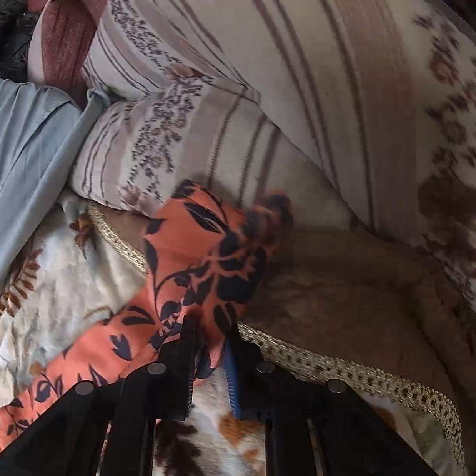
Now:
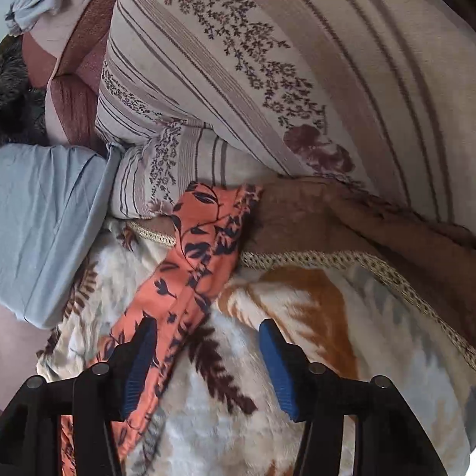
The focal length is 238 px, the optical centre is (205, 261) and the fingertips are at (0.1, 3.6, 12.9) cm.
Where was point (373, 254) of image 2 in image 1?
[452, 403]
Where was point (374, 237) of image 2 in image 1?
[458, 375]
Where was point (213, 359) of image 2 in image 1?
[190, 470]
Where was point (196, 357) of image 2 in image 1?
[166, 461]
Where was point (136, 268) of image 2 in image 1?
[87, 284]
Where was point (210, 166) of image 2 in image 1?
[242, 162]
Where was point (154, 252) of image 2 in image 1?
[117, 273]
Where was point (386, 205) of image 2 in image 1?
out of view
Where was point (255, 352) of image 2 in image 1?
out of view
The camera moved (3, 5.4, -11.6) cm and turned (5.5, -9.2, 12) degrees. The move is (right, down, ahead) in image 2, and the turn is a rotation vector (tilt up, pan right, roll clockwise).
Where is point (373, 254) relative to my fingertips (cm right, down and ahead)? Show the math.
Match in image 1: (452, 403)
Lens distortion: too large to triangulate
Estimated depth ≈ 14.2 cm
Right of the camera ≈ 12.3 cm
Down from the camera ≈ -0.5 cm
From the fingertips = (right, down, depth) − fingertips = (12.3, -0.5, 14.2) − (0.1, 3.6, 12.9) = (12.2, -4.1, 1.3) cm
Between the fingers? no
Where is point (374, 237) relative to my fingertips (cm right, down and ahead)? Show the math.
Match in image 1: (458, 375)
Lens distortion: too large to triangulate
Estimated depth ≈ 14.5 cm
Right of the camera ≈ 12.7 cm
Down from the camera ≈ -1.8 cm
From the fingertips = (right, down, depth) − fingertips = (12.7, -1.8, 14.5) − (0.1, 3.6, 12.9) = (12.6, -5.4, 1.6) cm
Between the fingers? no
